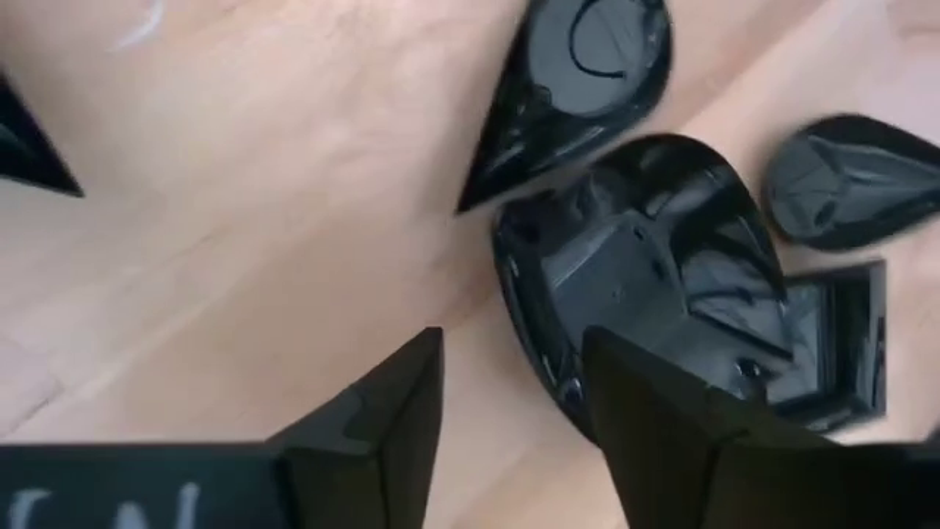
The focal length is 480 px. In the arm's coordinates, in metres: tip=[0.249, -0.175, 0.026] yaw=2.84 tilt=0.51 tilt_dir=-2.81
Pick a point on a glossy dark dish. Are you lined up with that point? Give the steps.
Glossy dark dish: pixel (635, 252)
Going straight down, the gripper lands at: (462, 329)
Error right in the picture ≈ 0.040 m
Error up in the picture ≈ 0.023 m
Picture right, in the arm's axes = (cos(yaw), sin(yaw)) = (cos(2.84), sin(2.84)) = (-0.955, 0.297)
Picture up, in the arm's axes = (-sin(yaw), cos(yaw)) = (-0.297, -0.955)
Move = error right × picture right + error up × picture up = 0.040 × (-0.955, 0.297) + 0.023 × (-0.297, -0.955) = (-0.045, -0.010) m
Goal = tip + move = (0.249, -0.175) + (-0.045, -0.010) = (0.204, -0.185) m
Distance to move = √((-0.045)² + (-0.010)²) = 0.046 m
Lined up (within 0.02 m)? 0.046 ≥ 0.02, so no
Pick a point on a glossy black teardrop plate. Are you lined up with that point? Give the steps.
Glossy black teardrop plate: pixel (589, 63)
Going straight down, the gripper lands at: (462, 329)
Error right in the picture ≈ 0.030 m
Error up in the picture ≈ 0.075 m
Picture right, in the arm's axes = (cos(yaw), sin(yaw)) = (cos(2.84), sin(2.84)) = (-0.955, 0.297)
Picture up, in the arm's axes = (-sin(yaw), cos(yaw)) = (-0.297, -0.955)
Move = error right × picture right + error up × picture up = 0.030 × (-0.955, 0.297) + 0.075 × (-0.297, -0.955) = (-0.051, -0.063) m
Goal = tip + move = (0.249, -0.175) + (-0.051, -0.063) = (0.198, -0.238) m
Distance to move = √((-0.051)² + (-0.063)²) = 0.081 m
Lined up (within 0.02 m)? 0.081 ≥ 0.02, so no
